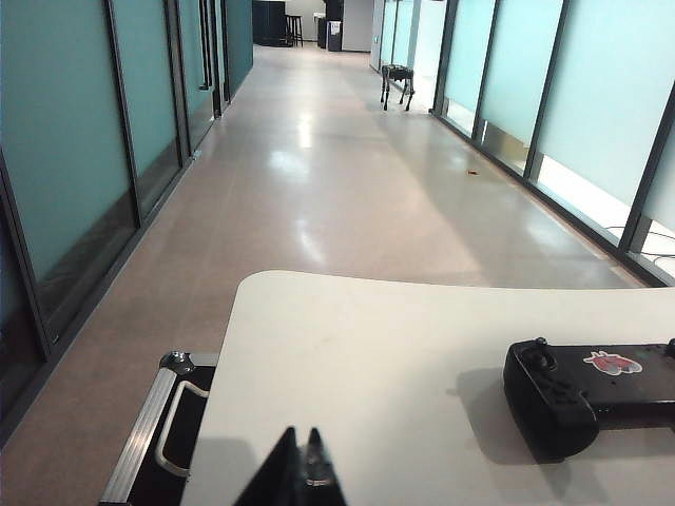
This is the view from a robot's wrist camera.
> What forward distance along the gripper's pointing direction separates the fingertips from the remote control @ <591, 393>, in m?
0.238 metres
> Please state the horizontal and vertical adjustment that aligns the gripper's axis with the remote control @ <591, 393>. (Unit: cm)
Right: 21.5 centimetres / down: 22.3 centimetres
